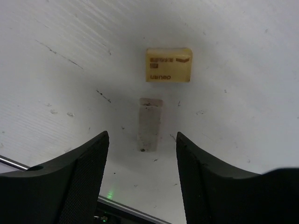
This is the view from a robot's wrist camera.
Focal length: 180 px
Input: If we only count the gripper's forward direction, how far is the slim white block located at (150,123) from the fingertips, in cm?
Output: 1.4 centimetres
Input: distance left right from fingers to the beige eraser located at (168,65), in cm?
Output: Right 1.9 centimetres
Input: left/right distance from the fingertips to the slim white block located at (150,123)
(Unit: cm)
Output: Right 0.8 centimetres
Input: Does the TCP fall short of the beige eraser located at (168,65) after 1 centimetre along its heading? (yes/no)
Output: Yes
